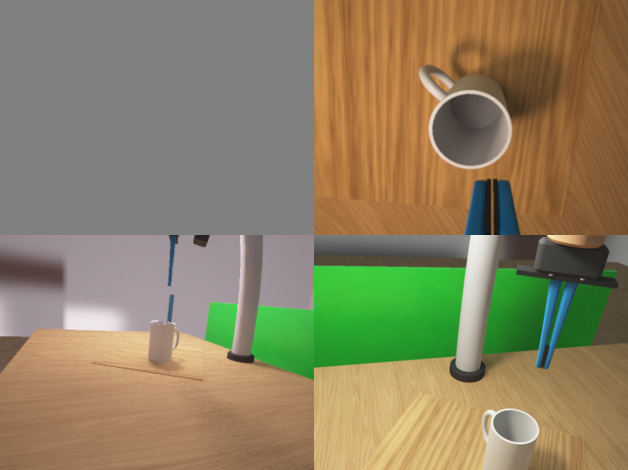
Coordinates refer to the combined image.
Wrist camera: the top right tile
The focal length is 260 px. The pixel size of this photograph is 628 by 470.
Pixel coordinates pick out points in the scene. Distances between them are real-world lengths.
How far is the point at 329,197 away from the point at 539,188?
0.973 ft

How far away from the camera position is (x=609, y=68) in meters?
0.315

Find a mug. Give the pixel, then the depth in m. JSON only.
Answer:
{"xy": [467, 119], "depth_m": 0.340}

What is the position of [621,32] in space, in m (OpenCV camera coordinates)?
(0.185, -0.105, 0.301)

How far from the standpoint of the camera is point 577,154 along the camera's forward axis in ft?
1.151

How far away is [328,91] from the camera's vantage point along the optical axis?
0.345 m

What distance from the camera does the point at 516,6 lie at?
299 mm

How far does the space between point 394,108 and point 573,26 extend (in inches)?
9.79

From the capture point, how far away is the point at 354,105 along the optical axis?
1.143 ft

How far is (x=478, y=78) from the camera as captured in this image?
0.943 feet

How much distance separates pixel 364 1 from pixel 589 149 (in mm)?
344

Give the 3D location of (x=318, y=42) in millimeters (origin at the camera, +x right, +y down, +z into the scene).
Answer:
(-186, -92, 328)

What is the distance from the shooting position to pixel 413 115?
1.139 ft

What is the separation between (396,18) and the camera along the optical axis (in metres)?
0.313

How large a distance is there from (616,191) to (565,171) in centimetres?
8.2
